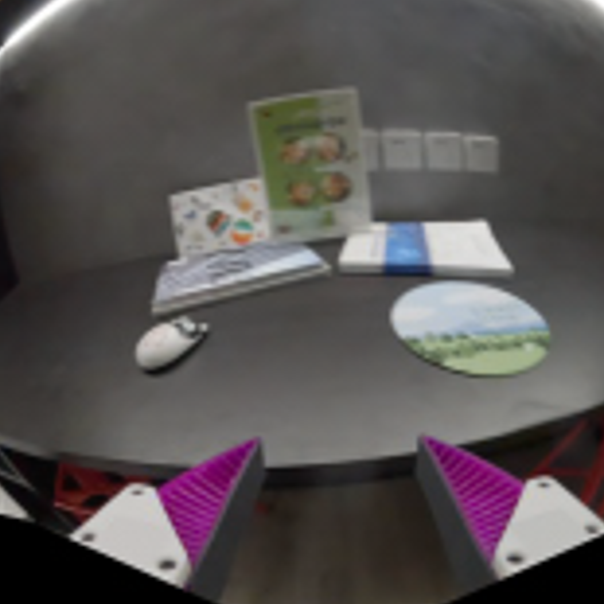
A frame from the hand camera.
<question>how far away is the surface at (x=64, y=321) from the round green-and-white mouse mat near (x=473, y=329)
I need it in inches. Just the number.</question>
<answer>28.3</answer>
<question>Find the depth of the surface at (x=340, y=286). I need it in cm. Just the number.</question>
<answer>54.2</answer>
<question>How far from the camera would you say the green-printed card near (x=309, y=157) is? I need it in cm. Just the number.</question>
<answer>64.2</answer>
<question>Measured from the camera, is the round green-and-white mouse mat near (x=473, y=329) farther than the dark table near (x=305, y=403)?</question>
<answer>yes</answer>
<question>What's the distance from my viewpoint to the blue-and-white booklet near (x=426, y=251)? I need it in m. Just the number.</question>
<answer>0.579</answer>
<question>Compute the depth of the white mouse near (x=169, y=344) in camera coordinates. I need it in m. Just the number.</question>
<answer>0.399</answer>
